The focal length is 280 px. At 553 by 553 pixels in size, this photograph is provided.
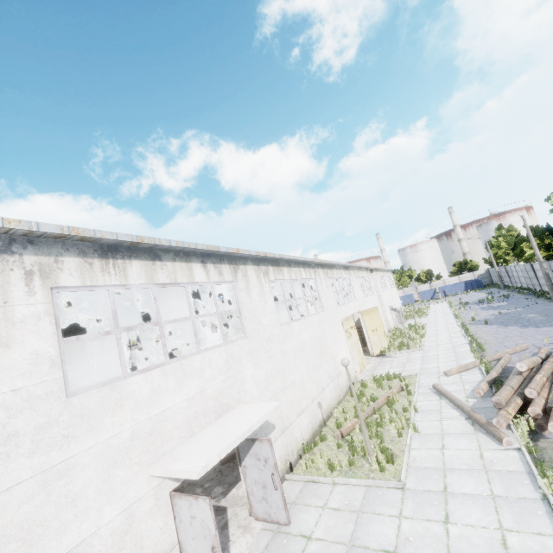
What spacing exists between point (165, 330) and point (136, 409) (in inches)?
839

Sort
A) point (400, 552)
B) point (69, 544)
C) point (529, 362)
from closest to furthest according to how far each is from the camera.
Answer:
point (69, 544)
point (400, 552)
point (529, 362)

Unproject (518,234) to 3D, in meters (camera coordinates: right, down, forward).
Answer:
(43.32, -7.52, 49.59)

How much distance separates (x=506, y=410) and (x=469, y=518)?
13.8ft

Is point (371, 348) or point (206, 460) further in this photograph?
point (371, 348)

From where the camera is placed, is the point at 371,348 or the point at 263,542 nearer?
the point at 263,542

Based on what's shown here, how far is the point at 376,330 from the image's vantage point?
79.3ft

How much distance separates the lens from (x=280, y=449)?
956 centimetres

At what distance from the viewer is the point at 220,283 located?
950cm

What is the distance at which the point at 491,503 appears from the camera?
21.0ft

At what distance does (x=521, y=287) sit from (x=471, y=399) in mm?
40999

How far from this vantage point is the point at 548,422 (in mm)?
8359

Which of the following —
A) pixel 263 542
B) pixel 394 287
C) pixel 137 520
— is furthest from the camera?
pixel 394 287

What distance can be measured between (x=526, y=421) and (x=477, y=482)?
3197 mm

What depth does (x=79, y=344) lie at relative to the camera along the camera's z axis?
19.6m

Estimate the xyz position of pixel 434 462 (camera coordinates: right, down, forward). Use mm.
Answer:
(4732, 5587, 8297)

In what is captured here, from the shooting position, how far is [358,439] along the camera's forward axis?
10.4 meters

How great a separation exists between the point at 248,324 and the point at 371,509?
6225 mm

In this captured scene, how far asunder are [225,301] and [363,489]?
16330mm

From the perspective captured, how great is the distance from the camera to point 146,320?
80.4ft

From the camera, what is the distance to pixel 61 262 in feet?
18.1

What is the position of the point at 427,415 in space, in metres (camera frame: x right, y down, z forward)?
(6.13, 5.64, 11.24)

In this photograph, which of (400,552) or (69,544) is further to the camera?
(400,552)
